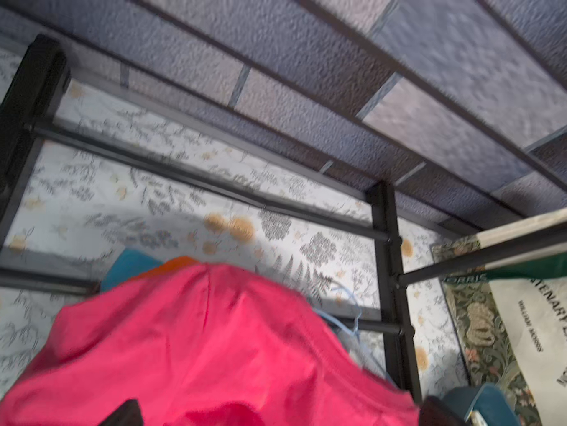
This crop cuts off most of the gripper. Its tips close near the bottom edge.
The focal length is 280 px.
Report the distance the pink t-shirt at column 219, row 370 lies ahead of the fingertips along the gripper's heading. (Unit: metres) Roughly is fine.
The pink t-shirt at column 219, row 370: 0.12 metres.
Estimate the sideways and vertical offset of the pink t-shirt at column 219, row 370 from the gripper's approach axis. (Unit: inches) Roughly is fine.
Move 2 inches left and 5 inches down.
